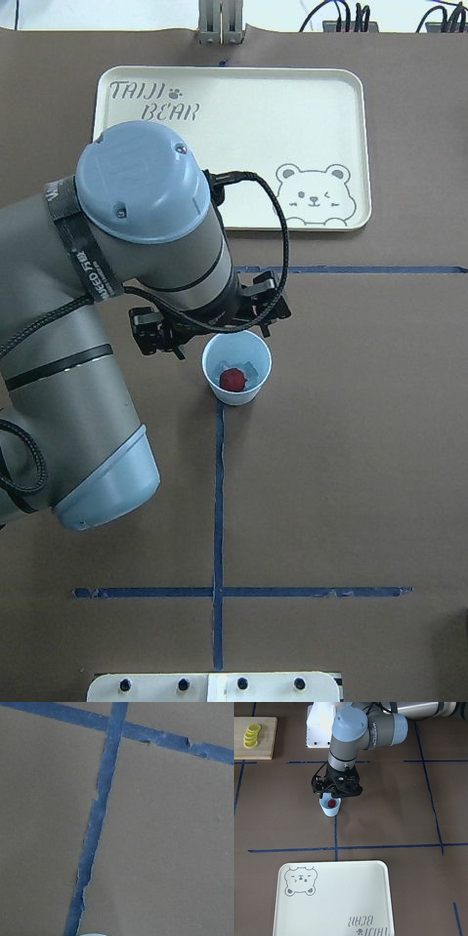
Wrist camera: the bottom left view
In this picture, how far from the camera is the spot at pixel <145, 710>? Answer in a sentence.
The range from the camera to the spot at pixel <145, 710> is 26.9 centimetres.
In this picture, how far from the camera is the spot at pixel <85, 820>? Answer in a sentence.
The range from the camera to the spot at pixel <85, 820> is 25.8 centimetres.
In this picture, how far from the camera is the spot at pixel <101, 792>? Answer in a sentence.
The range from the camera to the spot at pixel <101, 792> is 26.1 centimetres.
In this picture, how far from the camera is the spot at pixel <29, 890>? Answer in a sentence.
The range from the camera to the spot at pixel <29, 890> is 24.8 centimetres.
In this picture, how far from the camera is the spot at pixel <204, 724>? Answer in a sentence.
The range from the camera to the spot at pixel <204, 724> is 27.7 centimetres.
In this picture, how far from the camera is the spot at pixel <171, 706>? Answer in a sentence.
The range from the camera to the spot at pixel <171, 706> is 27.3 centimetres.
